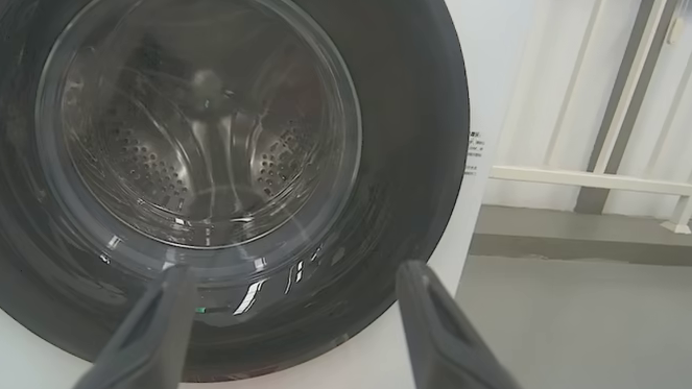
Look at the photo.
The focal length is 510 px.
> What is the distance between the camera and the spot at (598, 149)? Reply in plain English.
Along the camera's viewing axis, the spot at (598, 149) is 74.8 inches out.
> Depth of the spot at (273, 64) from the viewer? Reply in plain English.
As far as I can tell, the spot at (273, 64) is 19.9 inches from the camera.
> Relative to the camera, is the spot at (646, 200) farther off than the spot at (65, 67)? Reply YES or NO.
YES
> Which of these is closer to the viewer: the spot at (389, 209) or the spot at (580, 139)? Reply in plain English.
The spot at (389, 209) and the spot at (580, 139) differ in depth, and the closer of them is the spot at (389, 209).
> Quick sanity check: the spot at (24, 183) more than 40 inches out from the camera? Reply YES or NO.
NO
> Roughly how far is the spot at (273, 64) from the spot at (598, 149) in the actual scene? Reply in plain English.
Between the spot at (273, 64) and the spot at (598, 149), the distance is 66.7 inches.
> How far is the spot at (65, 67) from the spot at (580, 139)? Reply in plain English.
The spot at (65, 67) and the spot at (580, 139) are 69.7 inches apart.
